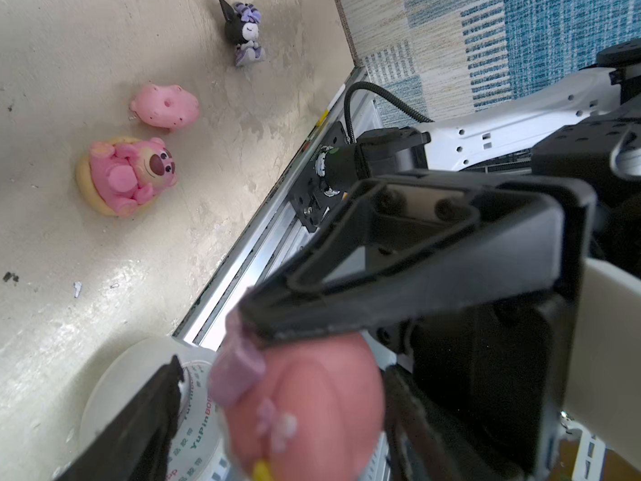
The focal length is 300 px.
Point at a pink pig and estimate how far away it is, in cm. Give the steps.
Location: (166, 106)
Edges: (130, 104), (198, 108)
Apparent size = √((198 - 130)² + (108 - 104)²) = 68 px
Physical size ≈ 5.1 cm
Depth = focal length × physical size / apparent size = 300 × 5.1 / 68 = 22.5 cm
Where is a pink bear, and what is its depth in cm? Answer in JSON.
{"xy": [129, 175], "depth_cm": 20.4}
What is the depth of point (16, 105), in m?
0.185
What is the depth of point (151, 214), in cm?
25.0
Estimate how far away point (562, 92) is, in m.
0.331
